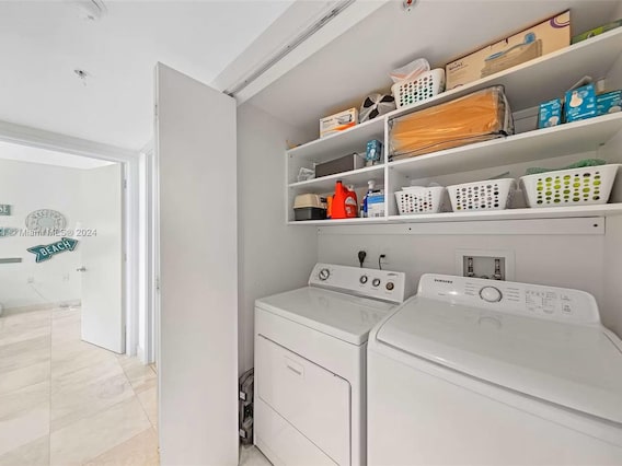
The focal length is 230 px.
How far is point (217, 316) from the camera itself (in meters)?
1.34

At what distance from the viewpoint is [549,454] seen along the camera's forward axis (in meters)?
0.62

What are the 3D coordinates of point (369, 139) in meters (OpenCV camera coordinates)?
(0.39, -0.62, 1.55)

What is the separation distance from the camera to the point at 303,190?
76.1 inches

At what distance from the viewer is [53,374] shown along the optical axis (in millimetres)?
2220

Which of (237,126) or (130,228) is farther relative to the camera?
(130,228)

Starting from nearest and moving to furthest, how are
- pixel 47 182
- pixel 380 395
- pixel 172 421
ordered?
pixel 380 395 → pixel 172 421 → pixel 47 182

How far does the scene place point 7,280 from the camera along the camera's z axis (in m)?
3.82

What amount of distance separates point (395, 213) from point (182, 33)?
1.44 m

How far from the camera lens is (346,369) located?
103 centimetres

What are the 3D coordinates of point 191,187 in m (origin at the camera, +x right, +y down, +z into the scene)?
(-0.65, -0.25, 1.24)

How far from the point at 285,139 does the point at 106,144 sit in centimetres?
206

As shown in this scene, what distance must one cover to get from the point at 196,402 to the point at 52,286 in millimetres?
5134

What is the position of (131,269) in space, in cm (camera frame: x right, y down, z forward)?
(-204, 42, 259)

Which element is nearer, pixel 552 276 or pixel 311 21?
pixel 311 21

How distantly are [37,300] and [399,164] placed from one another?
6.28 meters

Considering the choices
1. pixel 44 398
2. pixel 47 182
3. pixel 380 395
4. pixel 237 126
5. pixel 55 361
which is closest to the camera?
pixel 380 395

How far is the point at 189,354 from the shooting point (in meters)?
1.23

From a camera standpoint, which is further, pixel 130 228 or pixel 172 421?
pixel 130 228

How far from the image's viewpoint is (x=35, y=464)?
139cm

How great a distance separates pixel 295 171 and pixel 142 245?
6.53ft

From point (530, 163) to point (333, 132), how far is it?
108cm

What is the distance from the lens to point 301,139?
2.00 metres
